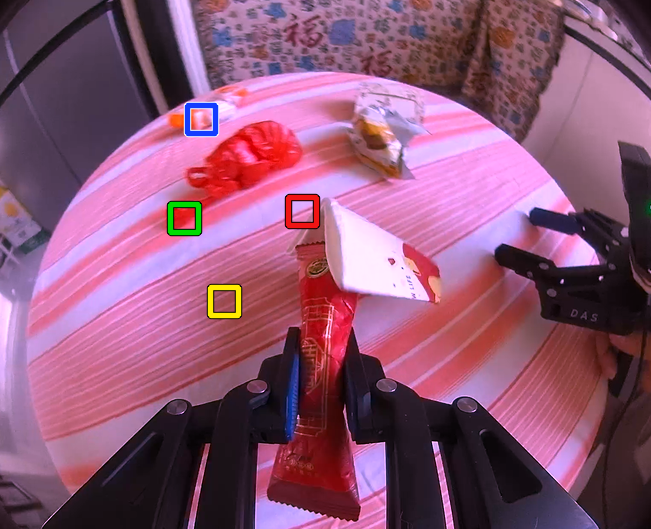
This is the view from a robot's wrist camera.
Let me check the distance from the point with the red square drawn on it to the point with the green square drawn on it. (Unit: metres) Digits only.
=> 0.089
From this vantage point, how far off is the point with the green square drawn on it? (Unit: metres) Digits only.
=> 0.171
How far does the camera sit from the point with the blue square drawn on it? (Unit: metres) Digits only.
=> 0.231
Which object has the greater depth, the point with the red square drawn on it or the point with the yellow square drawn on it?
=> point with the red square drawn on it
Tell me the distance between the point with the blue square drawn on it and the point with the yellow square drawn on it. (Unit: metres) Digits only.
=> 0.213
